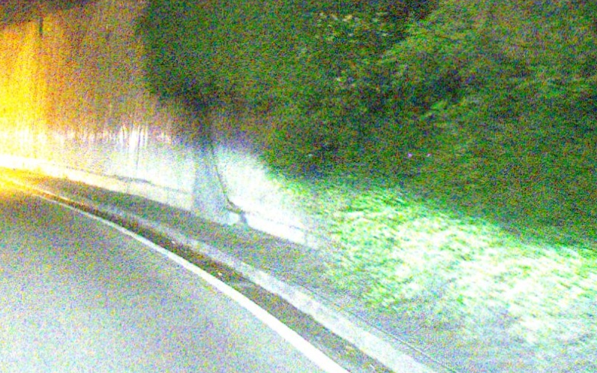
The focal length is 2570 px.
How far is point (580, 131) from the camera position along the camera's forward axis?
14408 millimetres

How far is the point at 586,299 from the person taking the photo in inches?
501

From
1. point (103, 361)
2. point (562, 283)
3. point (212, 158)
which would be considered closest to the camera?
point (562, 283)

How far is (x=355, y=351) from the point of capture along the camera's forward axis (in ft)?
56.3

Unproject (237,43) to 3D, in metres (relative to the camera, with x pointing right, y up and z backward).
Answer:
(-0.74, 1.72, -31.11)

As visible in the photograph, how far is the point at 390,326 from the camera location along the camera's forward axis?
1788 cm

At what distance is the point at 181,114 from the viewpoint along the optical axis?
42.1 m

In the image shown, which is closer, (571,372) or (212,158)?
(571,372)

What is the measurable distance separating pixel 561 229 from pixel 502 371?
1.16m

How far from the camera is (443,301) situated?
17488 mm

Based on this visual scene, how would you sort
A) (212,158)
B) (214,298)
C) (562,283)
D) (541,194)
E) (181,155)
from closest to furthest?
(562,283) → (541,194) → (214,298) → (212,158) → (181,155)

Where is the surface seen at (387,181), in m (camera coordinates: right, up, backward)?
(0.72, 0.04, -21.03)

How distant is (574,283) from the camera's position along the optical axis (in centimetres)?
1328

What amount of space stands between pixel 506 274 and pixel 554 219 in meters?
1.07

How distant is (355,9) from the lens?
25489 mm

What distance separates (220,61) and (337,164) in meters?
11.1

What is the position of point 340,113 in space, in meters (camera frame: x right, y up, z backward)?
(0.36, 0.62, -22.28)

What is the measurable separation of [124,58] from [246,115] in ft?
52.8

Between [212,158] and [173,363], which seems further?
[212,158]

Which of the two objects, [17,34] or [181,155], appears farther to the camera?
[17,34]

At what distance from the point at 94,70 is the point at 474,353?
40992 mm

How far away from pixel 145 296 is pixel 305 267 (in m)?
3.01

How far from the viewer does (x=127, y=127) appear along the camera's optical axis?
165 feet
